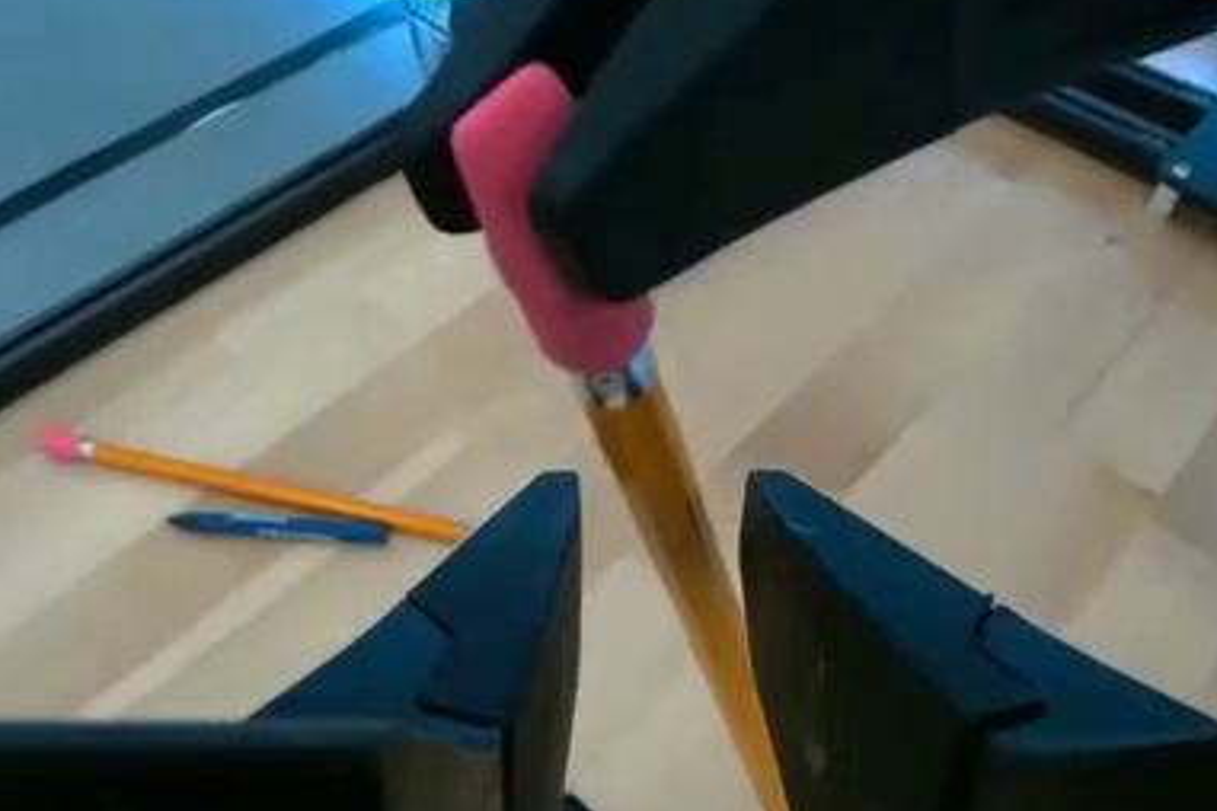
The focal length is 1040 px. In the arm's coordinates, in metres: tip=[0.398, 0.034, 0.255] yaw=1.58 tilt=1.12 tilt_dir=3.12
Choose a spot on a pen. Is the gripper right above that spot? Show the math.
Pen: pixel (196, 522)
Where the gripper would land: (661, 536)
Error right in the picture ≈ -0.142 m
Error up in the picture ≈ 0.174 m
Picture right, in the arm's axes = (cos(yaw), sin(yaw)) = (cos(1.58), sin(1.58)) = (-0.009, 1.000)
Picture up, in the arm's axes = (-sin(yaw), cos(yaw)) = (-1.000, -0.009)
Move = error right × picture right + error up × picture up = -0.142 × (-0.009, 1.000) + 0.174 × (-1.000, -0.009) = (-0.173, -0.144) m
Goal = tip + move = (0.398, 0.034) + (-0.173, -0.144) = (0.225, -0.110) m
Distance to move = √((-0.173)² + (-0.144)²) = 0.225 m
Lined up (within 0.02 m)? 0.225 ≥ 0.02, so no
